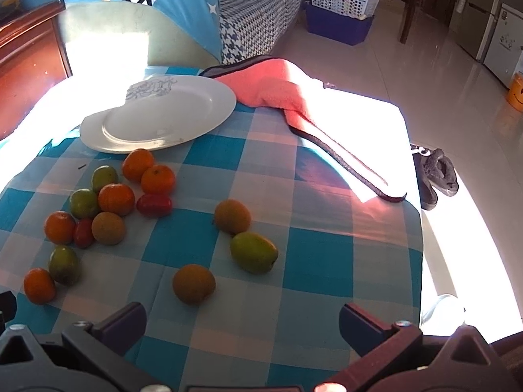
How wide should I open the fingers to get around the brown-orange fruit at (x=193, y=283)?
Answer: roughly 1.2 inches
The white plate at (x=159, y=116) and the table at (x=326, y=215): which is further from the camera?
Answer: the white plate
What's the z-distance of the pink cloth at (x=275, y=88) from the camera?
Answer: roughly 13.2 inches
